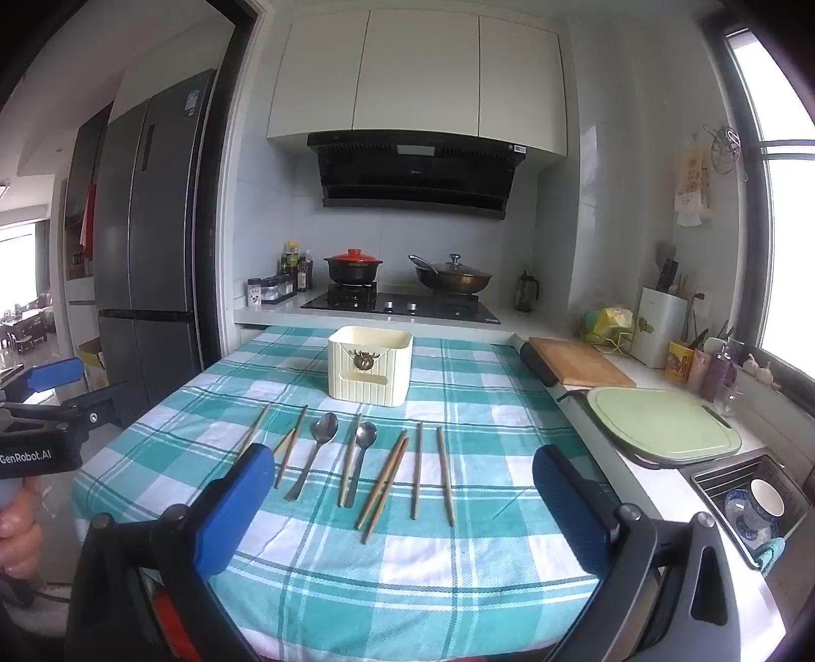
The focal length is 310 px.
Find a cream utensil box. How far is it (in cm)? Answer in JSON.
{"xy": [369, 361], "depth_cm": 59.9}
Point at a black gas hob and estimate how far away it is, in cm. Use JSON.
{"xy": [341, 297], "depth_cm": 126.7}
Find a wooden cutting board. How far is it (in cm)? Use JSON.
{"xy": [575, 361], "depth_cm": 72.4}
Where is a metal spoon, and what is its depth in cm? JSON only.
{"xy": [324, 431], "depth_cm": 50.8}
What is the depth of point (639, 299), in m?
0.85
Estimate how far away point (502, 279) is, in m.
1.52
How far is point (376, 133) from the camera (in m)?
1.01
